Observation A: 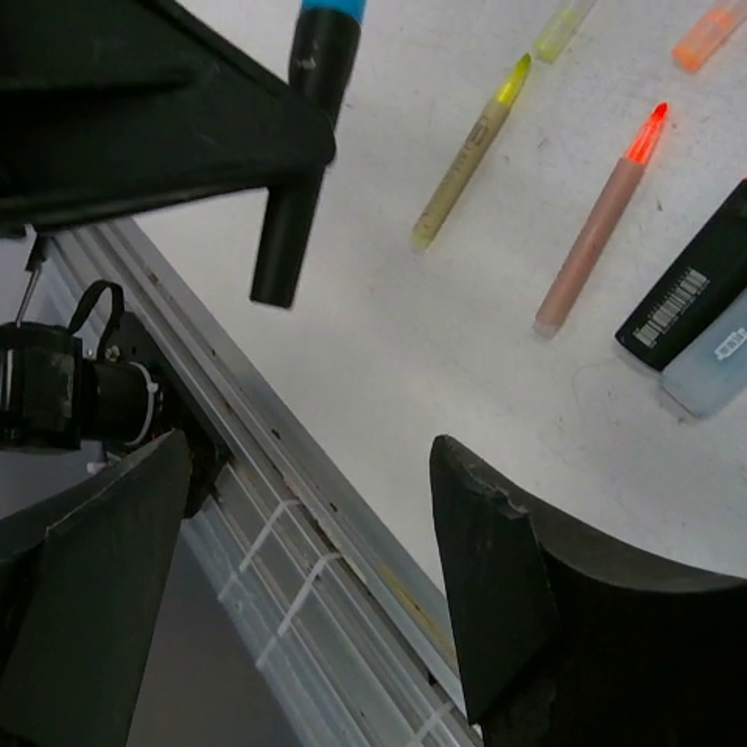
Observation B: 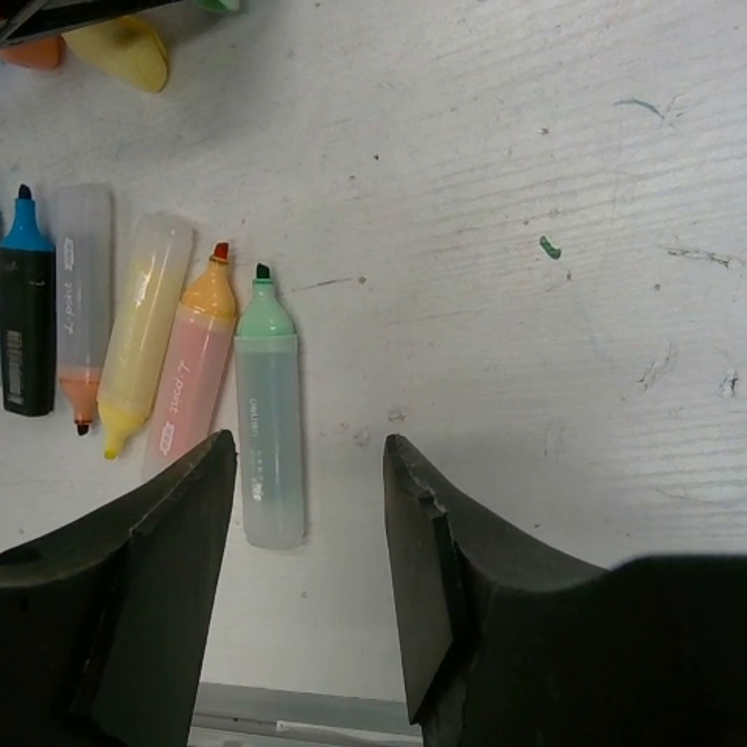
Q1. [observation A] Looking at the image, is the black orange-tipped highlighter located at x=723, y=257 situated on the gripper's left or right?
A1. Right

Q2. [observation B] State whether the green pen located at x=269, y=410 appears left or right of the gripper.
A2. Left

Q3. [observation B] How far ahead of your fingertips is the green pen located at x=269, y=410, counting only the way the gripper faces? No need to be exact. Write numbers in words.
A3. Five centimetres

